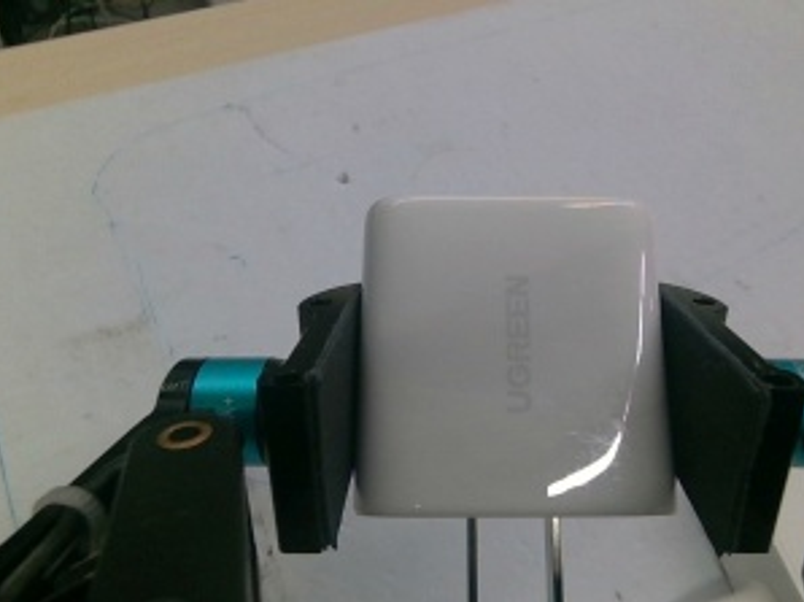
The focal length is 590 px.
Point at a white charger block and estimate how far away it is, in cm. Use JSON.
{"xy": [513, 408], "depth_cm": 9.0}
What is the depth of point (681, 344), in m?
0.09
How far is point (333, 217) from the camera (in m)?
0.24
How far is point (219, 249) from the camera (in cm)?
22.7
